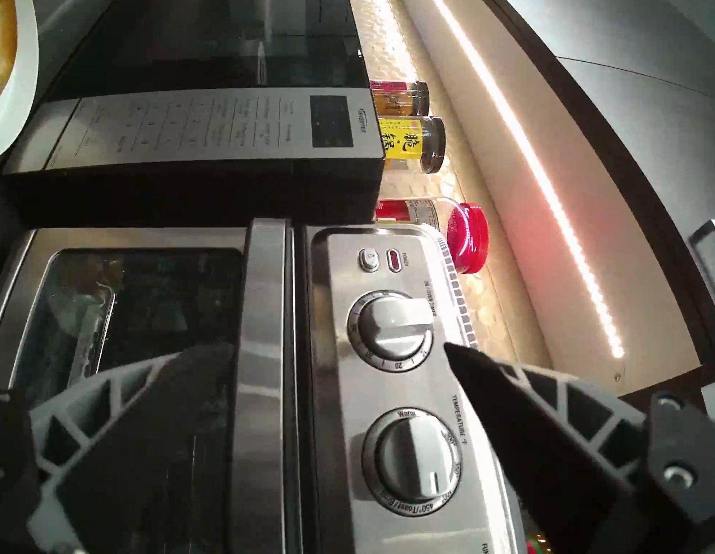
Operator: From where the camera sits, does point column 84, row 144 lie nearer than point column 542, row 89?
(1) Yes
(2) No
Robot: 1
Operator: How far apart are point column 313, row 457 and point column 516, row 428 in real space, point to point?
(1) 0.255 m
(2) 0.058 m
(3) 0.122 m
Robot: 3
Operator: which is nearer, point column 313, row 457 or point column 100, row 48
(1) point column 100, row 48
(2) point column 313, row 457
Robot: 2
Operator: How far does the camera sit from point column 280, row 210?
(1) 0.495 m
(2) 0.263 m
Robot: 2
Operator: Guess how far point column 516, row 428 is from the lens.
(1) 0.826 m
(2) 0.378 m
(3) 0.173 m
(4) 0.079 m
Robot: 4
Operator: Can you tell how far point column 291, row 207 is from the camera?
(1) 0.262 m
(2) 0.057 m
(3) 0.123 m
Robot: 1
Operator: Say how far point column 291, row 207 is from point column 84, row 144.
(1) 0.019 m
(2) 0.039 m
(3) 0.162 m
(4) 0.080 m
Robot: 3
